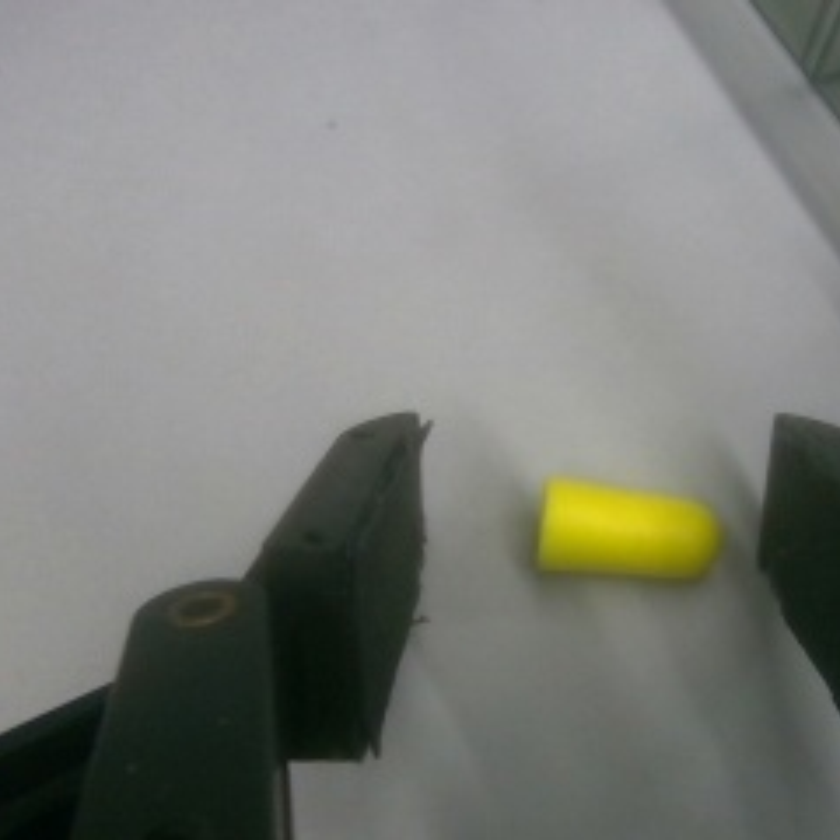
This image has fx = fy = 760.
The yellow foam earplug seen at (614, 533) width (millimeters)? No need to be exact. Digits only.

11

What's the z-distance of the yellow foam earplug seen at (614, 533) from the camera (millimeters)? No need to be exact. Digits only.

100

So how long's the yellow foam earplug seen at (614, 533) (millimeters)? No need to be exact. Digits only.

24

